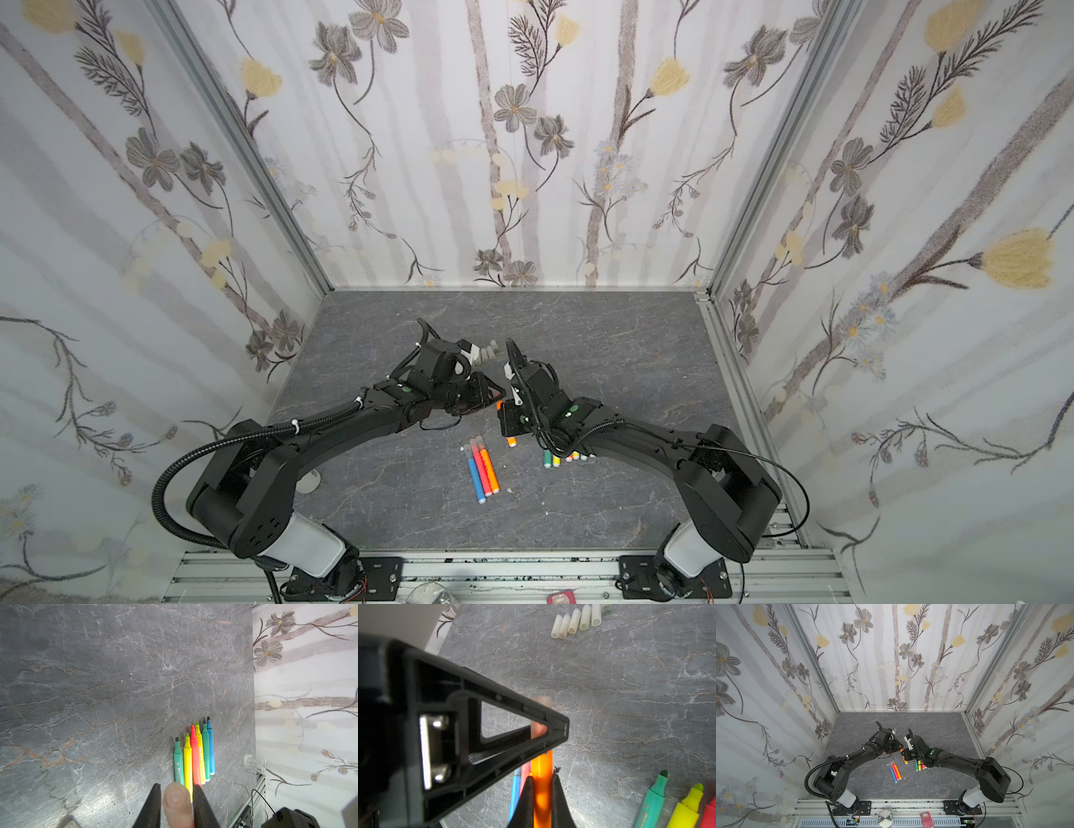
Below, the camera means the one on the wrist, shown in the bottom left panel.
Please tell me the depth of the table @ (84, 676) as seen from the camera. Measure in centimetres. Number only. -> 14.6
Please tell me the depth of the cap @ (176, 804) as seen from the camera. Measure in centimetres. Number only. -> 7.8
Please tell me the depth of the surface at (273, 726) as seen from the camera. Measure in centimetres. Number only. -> 60.1
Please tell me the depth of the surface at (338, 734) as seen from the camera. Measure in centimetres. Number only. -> 47.2
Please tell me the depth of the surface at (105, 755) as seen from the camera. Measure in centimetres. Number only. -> 16.3
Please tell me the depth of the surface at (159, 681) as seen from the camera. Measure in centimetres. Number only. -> 21.7
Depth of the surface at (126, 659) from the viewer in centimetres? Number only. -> 17.8
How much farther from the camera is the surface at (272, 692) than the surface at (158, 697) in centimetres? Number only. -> 37.0
